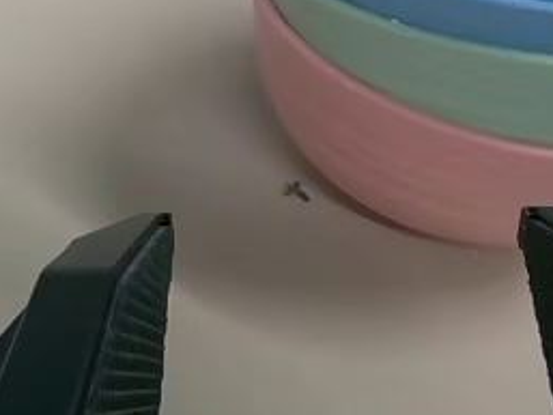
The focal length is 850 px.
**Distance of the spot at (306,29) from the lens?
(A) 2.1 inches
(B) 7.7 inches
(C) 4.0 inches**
B

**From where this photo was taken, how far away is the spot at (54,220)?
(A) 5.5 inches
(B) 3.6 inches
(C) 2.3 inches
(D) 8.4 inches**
D

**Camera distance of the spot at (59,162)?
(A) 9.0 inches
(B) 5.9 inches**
A

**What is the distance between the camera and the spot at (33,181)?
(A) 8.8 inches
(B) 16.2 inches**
A

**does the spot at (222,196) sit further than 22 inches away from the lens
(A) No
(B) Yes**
A

